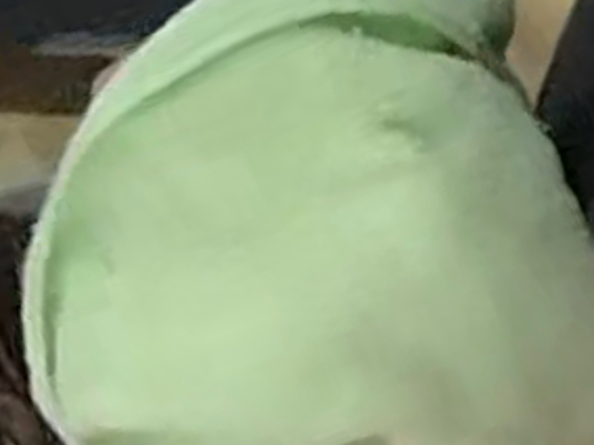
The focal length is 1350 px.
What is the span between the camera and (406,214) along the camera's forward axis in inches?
14.44

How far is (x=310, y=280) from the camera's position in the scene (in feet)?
1.216

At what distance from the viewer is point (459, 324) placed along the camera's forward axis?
37.4cm

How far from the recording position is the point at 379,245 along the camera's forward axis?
0.368 metres

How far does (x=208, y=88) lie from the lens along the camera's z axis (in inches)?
14.81

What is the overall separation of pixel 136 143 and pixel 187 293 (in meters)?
0.044

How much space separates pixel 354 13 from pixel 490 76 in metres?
0.045

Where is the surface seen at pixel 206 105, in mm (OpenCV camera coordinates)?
(-25, -33, 377)

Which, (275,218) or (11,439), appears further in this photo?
(11,439)

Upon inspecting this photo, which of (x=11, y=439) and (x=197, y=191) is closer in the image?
(x=197, y=191)

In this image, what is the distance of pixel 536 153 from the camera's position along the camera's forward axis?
0.395 meters

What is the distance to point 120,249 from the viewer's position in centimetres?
38.2

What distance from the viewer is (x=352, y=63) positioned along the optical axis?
1.245 feet

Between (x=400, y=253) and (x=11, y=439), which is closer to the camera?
(x=400, y=253)

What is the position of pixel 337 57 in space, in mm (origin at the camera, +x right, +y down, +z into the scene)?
(12, -47, 379)

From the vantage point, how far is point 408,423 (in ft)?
1.223

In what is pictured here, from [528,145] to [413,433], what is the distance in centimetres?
9.1

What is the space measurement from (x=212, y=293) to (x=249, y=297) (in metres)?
0.011

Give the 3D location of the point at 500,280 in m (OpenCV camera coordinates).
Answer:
(0.057, 0.016, 0.378)

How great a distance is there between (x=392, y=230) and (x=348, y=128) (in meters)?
0.031
